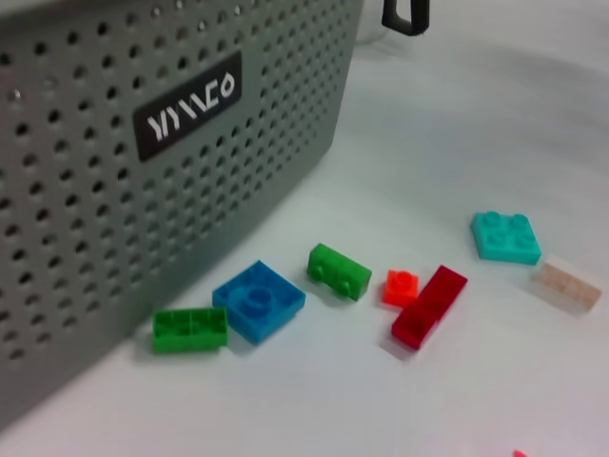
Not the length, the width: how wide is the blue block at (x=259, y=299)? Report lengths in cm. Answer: 3.3 centimetres
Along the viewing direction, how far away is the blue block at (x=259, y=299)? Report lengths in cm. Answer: 27.7 centimetres
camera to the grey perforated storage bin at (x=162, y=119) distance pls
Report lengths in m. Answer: 0.203 metres
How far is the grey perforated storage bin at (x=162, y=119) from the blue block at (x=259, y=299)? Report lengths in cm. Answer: 10.7 centimetres
